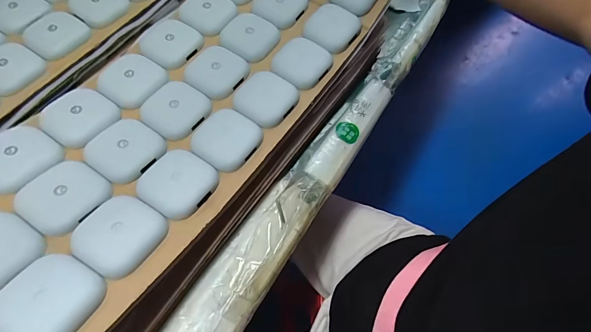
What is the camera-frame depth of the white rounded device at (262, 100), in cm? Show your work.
Opposite edges: (242, 84), (287, 115)
Physical size parallel to the image plane ≈ 6.3 cm
Size in pixels = √((287 - 242)² + (115 - 84)²) = 55 px
Focal length ≈ 350 px
Distance = focal length × physical size / size in pixels = 350 × 6.3 / 55 = 40.1 cm
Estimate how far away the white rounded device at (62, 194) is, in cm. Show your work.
Opposite edges: (29, 223), (92, 169)
Physical size parallel to the image plane ≈ 7.5 cm
Size in pixels = √((92 - 29)² + (223 - 169)²) = 83 px
Distance = focal length × physical size / size in pixels = 350 × 7.5 / 83 = 31.6 cm
